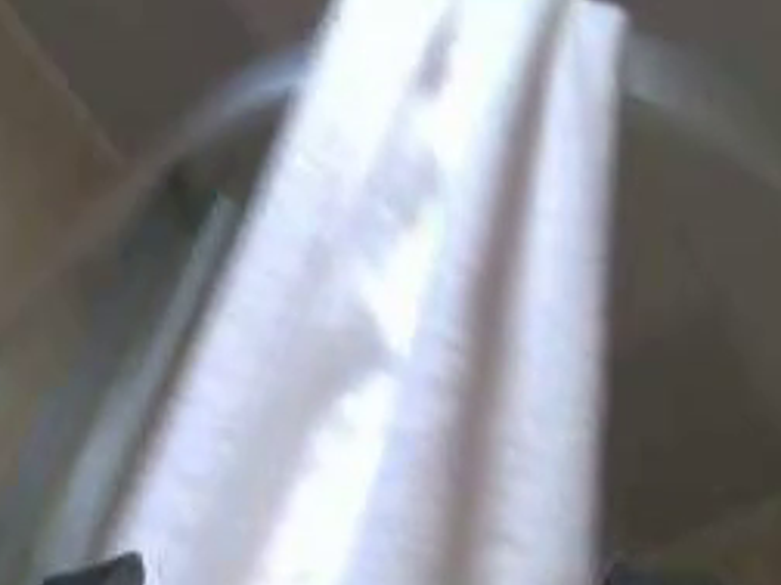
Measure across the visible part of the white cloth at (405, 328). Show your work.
Physical size: about 19.9 cm
Edges: (206, 319), (603, 338)
Size in pixels = sqrt((603 - 206)^2 + (338 - 319)^2) = 397 px
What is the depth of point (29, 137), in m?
1.298
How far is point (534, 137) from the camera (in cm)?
58.2
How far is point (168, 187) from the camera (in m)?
0.902
